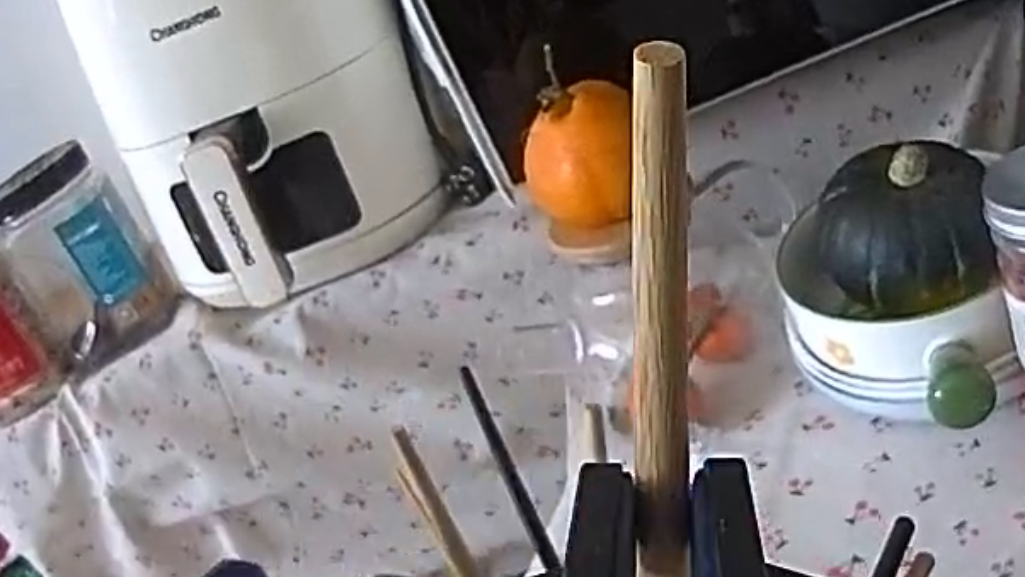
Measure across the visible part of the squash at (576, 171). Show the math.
Physical size ≈ 7.5 cm
Edge pixels: (576, 84), (576, 230)
Size in pixels = 230 − 84 = 146 px
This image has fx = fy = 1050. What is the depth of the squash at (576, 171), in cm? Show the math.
Distance from the camera = focal length × physical size ÷ size in pixels = 1050 × 7.5 ÷ 146 = 53.9 cm
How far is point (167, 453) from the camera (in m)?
0.70
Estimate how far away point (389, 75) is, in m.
0.71
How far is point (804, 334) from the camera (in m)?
0.53
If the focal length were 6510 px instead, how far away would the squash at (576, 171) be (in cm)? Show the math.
Distance from the camera = focal length × physical size ÷ size in pixels = 6510 × 7.5 ÷ 146 = 334.4 cm
